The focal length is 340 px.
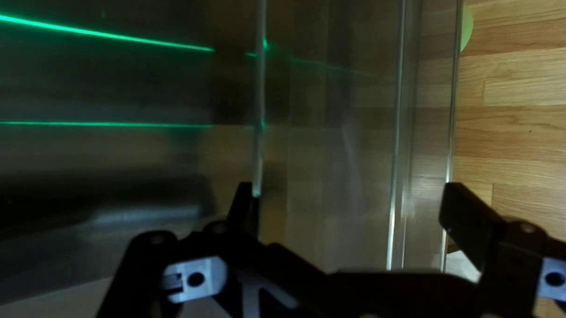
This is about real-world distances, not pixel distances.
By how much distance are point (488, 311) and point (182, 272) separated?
85mm

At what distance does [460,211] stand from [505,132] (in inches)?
29.49

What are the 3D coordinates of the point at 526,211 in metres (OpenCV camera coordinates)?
(0.528, 0.113, 0.744)

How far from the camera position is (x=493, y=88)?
77.0 centimetres

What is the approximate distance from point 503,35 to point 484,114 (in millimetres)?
174

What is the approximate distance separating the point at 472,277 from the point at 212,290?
2.787ft

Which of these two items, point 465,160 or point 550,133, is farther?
point 465,160

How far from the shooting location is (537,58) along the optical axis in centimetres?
72.0

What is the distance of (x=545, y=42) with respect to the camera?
712 millimetres

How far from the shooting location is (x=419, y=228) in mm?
485

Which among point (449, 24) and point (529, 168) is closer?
point (449, 24)

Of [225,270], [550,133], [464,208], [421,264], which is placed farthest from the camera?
[550,133]

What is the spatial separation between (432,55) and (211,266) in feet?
1.558

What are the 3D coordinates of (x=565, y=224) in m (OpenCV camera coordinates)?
(0.581, 0.135, 0.708)

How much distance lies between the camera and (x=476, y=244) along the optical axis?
5.22 inches

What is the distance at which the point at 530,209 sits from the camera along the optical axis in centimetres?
74.1

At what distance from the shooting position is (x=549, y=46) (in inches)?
27.88

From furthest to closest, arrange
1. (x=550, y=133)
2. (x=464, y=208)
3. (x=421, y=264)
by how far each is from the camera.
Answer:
(x=550, y=133) > (x=421, y=264) > (x=464, y=208)

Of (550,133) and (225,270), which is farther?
(550,133)

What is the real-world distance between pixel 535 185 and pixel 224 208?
0.783m

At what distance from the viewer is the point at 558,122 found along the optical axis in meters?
0.705

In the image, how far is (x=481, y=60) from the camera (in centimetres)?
78.1

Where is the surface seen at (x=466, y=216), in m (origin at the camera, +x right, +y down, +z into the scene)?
(0.074, 0.023, 0.139)
